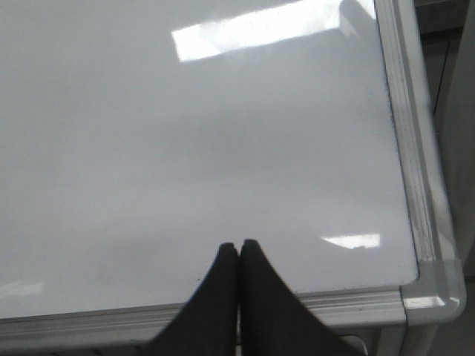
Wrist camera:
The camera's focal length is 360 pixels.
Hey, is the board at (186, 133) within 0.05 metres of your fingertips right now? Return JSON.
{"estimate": false}
